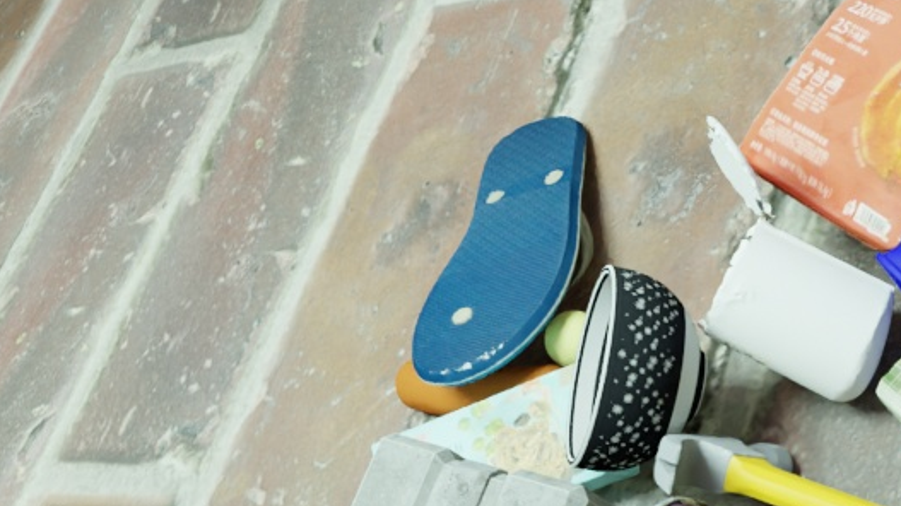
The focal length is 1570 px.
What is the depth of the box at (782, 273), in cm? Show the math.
Edge pixels: (706, 125), (893, 304)
Real span ≈ 15.3 cm
Apparent span = √((893 - 706)² + (304 - 125)²) = 259 px
Depth = focal length · real span / apparent span = 1570 · 15.3 / 259 = 92.7 cm
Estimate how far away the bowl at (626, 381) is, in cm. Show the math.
Edge pixels: (638, 271), (609, 471)
Real span ≈ 11.9 cm
Apparent span = √((638 - 609)² + (471 - 271)²) = 202 px
Depth = focal length · real span / apparent span = 1570 · 11.9 / 202 = 92.5 cm
